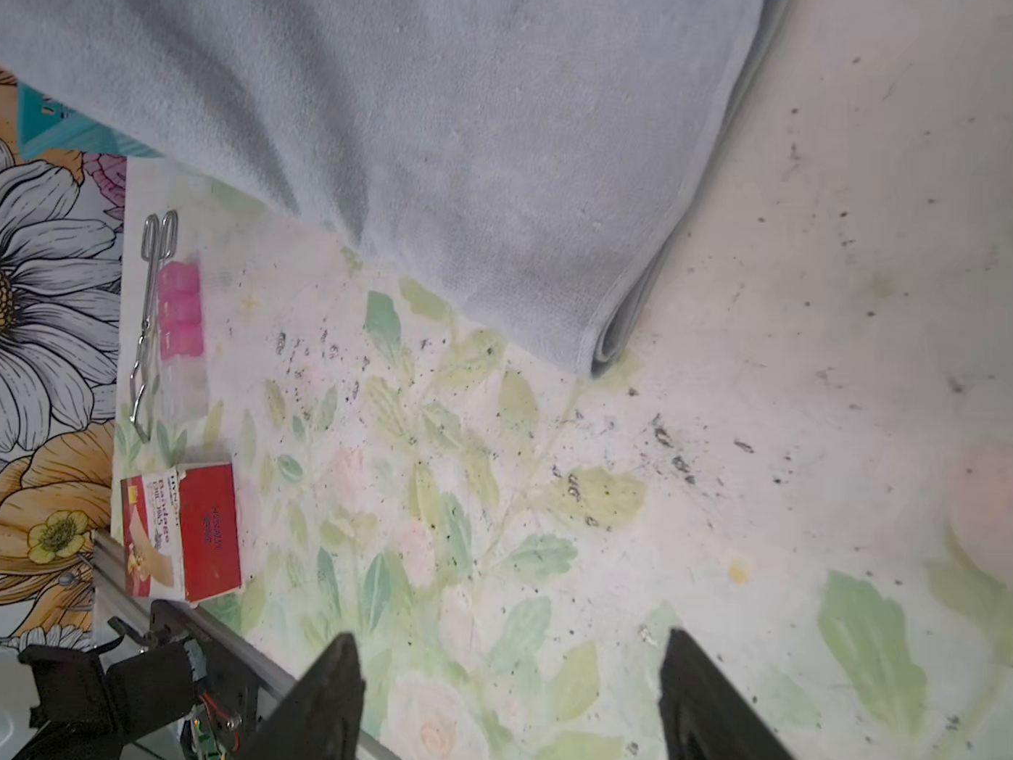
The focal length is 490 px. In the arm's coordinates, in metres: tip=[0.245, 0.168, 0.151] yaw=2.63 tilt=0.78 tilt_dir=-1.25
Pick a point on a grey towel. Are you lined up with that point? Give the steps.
Grey towel: pixel (463, 88)
Where the gripper would land if lowered vertically: (699, 512)
Error right in the picture: about -0.100 m
Error up in the picture: about 0.189 m
Picture right, in the arm's axes = (cos(yaw), sin(yaw)) = (cos(2.63), sin(2.63)) = (-0.872, 0.490)
Picture up, in the arm's axes = (-sin(yaw), cos(yaw)) = (-0.490, -0.872)
Move = error right * picture right + error up * picture up = -0.100 * (-0.872, 0.490) + 0.189 * (-0.490, -0.872) = (-0.005, -0.214) m
Goal = tip + move = (0.245, 0.168) + (-0.005, -0.214) = (0.240, -0.046) m
Distance to move = sqrt((-0.005)^2 + (-0.214)^2) = 0.214 m
Lined up (within 0.02 m)? 0.214 >= 0.02, so no
